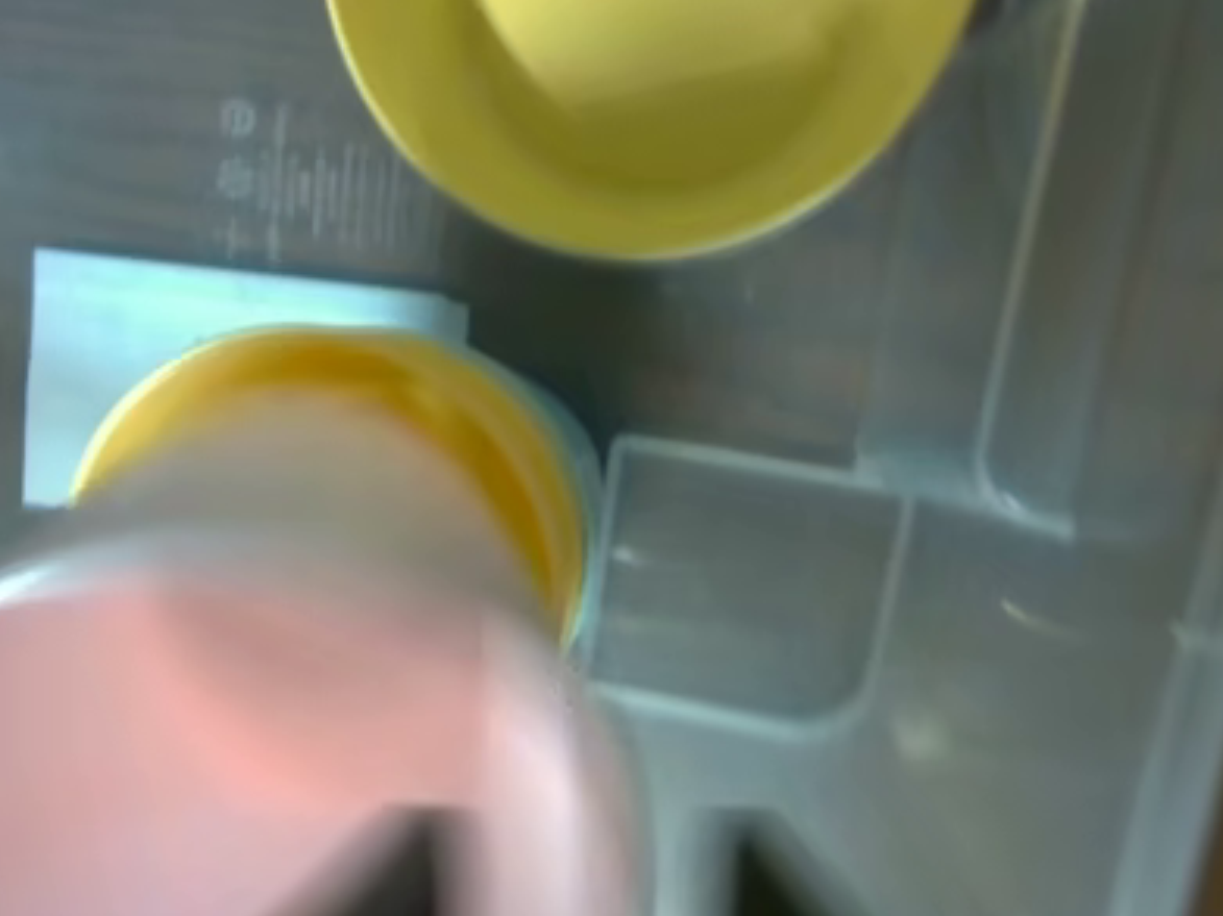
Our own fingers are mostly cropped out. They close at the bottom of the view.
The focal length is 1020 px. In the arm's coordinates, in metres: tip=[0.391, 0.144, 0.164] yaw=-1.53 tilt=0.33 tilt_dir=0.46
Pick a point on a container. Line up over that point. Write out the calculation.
Container: at (946, 411)
Going straight down, the gripper lands at: (668, 567)
Offset right in the picture: about 0.068 m
Offset up in the picture: about 0.041 m
Picture right, in the arm's axes = (cos(yaw), sin(yaw)) = (cos(-1.53), sin(-1.53)) = (0.041, -0.999)
Picture up, in the arm's axes = (-sin(yaw), cos(yaw)) = (0.999, 0.041)
Move = offset right * picture right + offset up * picture up = 0.068 * (0.041, -0.999) + 0.041 * (0.999, 0.041) = (0.044, -0.066) m
Target = tip + move = (0.391, 0.144) + (0.044, -0.066) = (0.435, 0.078) m
Length of the move = sqrt(0.044^2 + (-0.066)^2) = 0.079 m
Already lined up (within 0.02 m)? 0.079 >= 0.02, so no
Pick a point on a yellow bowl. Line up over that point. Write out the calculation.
Yellow bowl: at (655, 179)
Going straight down, the gripper lands at: (668, 567)
Offset right in the picture: about -0.003 m
Offset up in the picture: about 0.092 m
Picture right, in the arm's axes = (cos(yaw), sin(yaw)) = (cos(-1.53), sin(-1.53)) = (0.041, -0.999)
Picture up, in the arm's axes = (-sin(yaw), cos(yaw)) = (0.999, 0.041)
Move = offset right * picture right + offset up * picture up = -0.003 * (0.041, -0.999) + 0.092 * (0.999, 0.041) = (0.092, 0.007) m
Target = tip + move = (0.391, 0.144) + (0.092, 0.007) = (0.483, 0.151) m
Length of the move = sqrt(0.092^2 + 0.007^2) = 0.092 m
Already lined up (within 0.02 m)? 0.092 >= 0.02, so no
